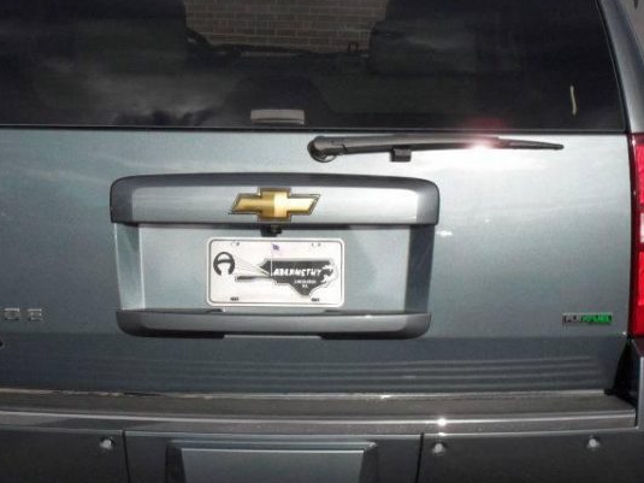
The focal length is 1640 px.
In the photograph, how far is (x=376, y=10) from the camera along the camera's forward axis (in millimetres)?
3901

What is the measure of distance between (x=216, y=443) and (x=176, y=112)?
0.75 m

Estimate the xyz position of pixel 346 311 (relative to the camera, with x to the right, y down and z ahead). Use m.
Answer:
(0.05, 0.16, 3.72)

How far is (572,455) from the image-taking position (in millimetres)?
3719

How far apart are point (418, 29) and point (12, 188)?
1.01 m

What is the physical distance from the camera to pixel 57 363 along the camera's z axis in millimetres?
3744

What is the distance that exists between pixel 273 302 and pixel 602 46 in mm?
965

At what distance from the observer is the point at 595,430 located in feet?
12.2

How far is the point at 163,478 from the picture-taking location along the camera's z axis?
12.0 feet

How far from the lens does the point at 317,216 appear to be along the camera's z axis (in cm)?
366

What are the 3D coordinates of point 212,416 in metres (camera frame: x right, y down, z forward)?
(-0.24, 0.39, 3.67)

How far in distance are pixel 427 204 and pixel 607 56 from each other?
0.56 meters

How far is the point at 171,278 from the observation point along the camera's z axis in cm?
371

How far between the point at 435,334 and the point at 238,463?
53 cm

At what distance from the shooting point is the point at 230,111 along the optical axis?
12.2 feet

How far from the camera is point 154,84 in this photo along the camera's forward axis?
3.75 meters

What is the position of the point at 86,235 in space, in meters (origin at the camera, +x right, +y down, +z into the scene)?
(-0.53, -0.01, 3.69)

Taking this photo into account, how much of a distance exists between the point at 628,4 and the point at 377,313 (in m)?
28.0
